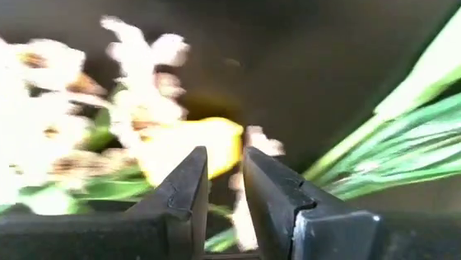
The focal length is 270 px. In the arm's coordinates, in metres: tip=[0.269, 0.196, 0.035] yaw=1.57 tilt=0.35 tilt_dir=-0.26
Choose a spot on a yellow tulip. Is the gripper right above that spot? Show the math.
Yellow tulip: pixel (213, 132)
Spot straight below the gripper: (232, 98)
Gap right in the image ≈ -0.009 m
Gap up in the image ≈ -0.009 m
Image right, in the arm's axes = (cos(yaw), sin(yaw)) = (cos(1.57), sin(1.57)) = (0.001, 1.000)
Image up, in the arm's axes = (-sin(yaw), cos(yaw)) = (-1.000, 0.001)
Move = gap right × image right + gap up × image up = -0.009 × (0.001, 1.000) + (-0.009) × (-1.000, 0.001) = (0.009, -0.009) m
New position = tip + move = (0.269, 0.196) + (0.009, -0.009) = (0.278, 0.187) m
Distance to move = √(0.009² + (-0.009)²) = 0.013 m
Lined up (within 0.02 m)? 0.013 < 0.02, so yes
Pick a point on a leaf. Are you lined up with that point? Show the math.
Leaf: pixel (113, 190)
Spot straight below the gripper: (232, 98)
Gap right in the image ≈ -0.060 m
Gap up in the image ≈ -0.038 m
Image right, in the arm's axes = (cos(yaw), sin(yaw)) = (cos(1.57), sin(1.57)) = (0.001, 1.000)
Image up, in the arm's axes = (-sin(yaw), cos(yaw)) = (-1.000, 0.001)
Move = gap right × image right + gap up × image up = -0.060 × (0.001, 1.000) + (-0.038) × (-1.000, 0.001) = (0.038, -0.060) m
New position = tip + move = (0.269, 0.196) + (0.038, -0.060) = (0.307, 0.136) m
Distance to move = √(0.038² + (-0.060)²) = 0.071 m
Lined up (within 0.02 m)? 0.071 ≥ 0.02, so no
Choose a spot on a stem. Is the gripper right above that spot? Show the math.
Stem: pixel (376, 120)
Spot straight below the gripper: (232, 98)
Gap right in the image ≈ 0.077 m
Gap up in the image ≈ -0.010 m
Image right, in the arm's axes = (cos(yaw), sin(yaw)) = (cos(1.57), sin(1.57)) = (0.001, 1.000)
Image up, in the arm's axes = (-sin(yaw), cos(yaw)) = (-1.000, 0.001)
Move = gap right × image right + gap up × image up = 0.077 × (0.001, 1.000) + (-0.010) × (-1.000, 0.001) = (0.010, 0.077) m
New position = tip + move = (0.269, 0.196) + (0.010, 0.077) = (0.279, 0.273) m
Distance to move = √(0.010² + 0.077²) = 0.078 m
Lined up (within 0.02 m)? 0.078 ≥ 0.02, so no
